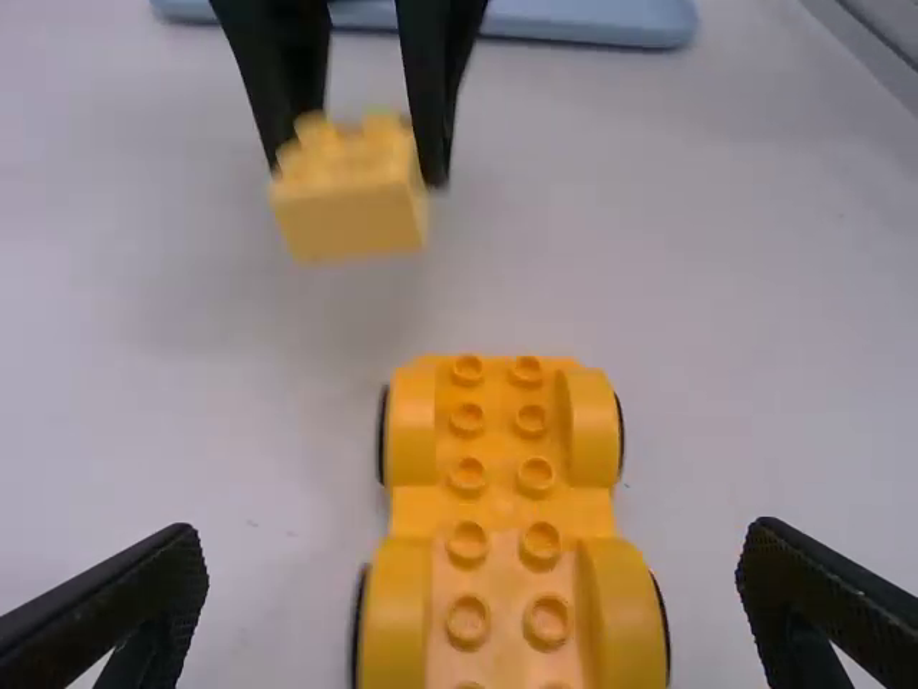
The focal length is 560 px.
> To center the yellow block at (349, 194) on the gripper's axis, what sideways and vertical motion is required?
2.7 centimetres to the left, then 4.9 centimetres up
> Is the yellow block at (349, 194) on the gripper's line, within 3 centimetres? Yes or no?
No
